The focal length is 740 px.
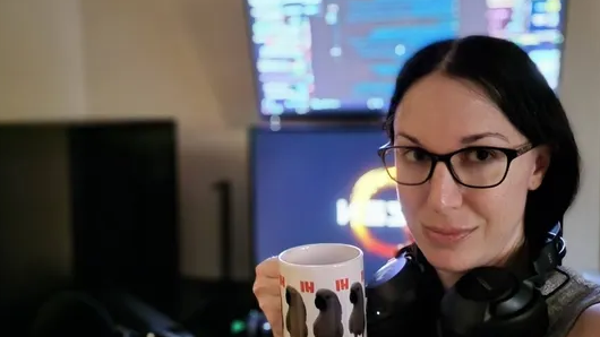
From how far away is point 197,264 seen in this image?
2.22 metres

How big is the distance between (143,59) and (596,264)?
1.38m

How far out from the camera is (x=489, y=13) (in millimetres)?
1681

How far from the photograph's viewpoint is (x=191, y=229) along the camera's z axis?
2209mm

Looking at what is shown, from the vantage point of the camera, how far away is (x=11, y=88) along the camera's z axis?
2.05 meters

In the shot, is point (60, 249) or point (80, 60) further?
point (80, 60)

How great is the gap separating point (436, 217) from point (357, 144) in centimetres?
101

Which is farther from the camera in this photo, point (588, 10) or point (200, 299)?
point (200, 299)

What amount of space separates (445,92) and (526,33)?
3.30 feet

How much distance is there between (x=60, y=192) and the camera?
1840 mm

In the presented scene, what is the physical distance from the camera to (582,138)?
180 centimetres

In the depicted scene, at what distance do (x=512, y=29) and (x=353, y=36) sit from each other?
1.26ft

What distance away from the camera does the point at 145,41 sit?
2.16m

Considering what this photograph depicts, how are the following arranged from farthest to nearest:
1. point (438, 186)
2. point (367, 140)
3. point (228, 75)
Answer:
1. point (228, 75)
2. point (367, 140)
3. point (438, 186)

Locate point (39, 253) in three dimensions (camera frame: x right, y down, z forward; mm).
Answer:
(-656, 215, 1853)

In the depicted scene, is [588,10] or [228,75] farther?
[228,75]

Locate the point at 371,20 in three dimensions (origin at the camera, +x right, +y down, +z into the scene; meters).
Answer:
(0.18, -0.36, 1.80)

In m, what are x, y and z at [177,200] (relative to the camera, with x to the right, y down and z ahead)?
(-0.33, 0.09, 1.99)

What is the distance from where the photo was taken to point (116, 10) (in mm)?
2195

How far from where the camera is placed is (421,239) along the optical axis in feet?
2.57

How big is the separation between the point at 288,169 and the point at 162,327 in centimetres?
48

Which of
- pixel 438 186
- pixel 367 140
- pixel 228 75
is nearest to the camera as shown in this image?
pixel 438 186

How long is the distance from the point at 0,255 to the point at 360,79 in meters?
1.01
